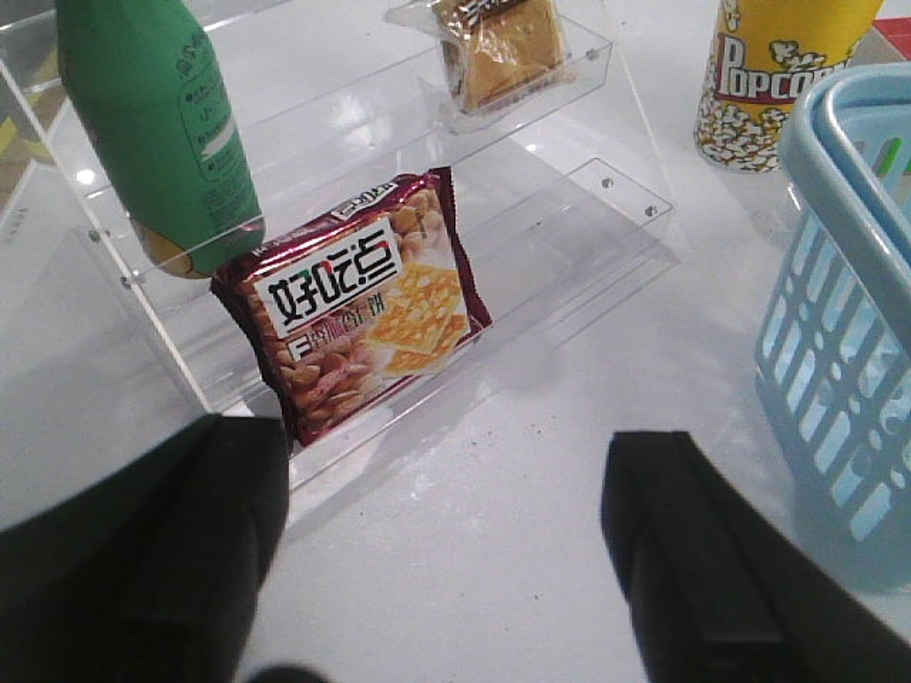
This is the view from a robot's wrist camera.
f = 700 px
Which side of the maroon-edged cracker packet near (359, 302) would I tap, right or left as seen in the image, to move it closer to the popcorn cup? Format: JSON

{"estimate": "left"}

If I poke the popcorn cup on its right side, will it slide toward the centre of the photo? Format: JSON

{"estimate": "yes"}

